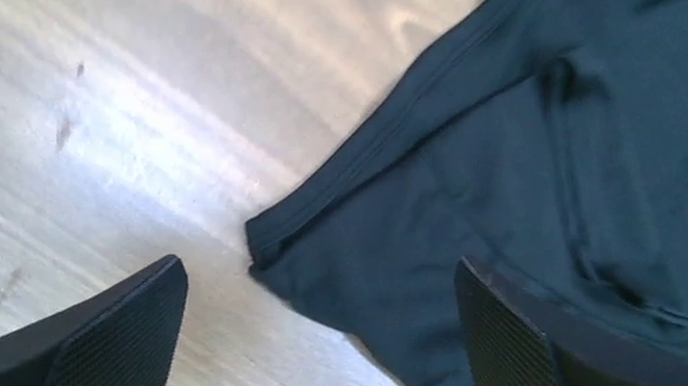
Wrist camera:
**Relative to the gripper, how far over to the left or right is the black t-shirt at (583, 141) (centimetres)? Roughly is fine. Digits only. Positive means right.**
+14

**Along the approach vector, what's the offset from the TCP to the black t-shirt at (583, 141) (centimetres)? Roughly is fine. Digits only.**
13

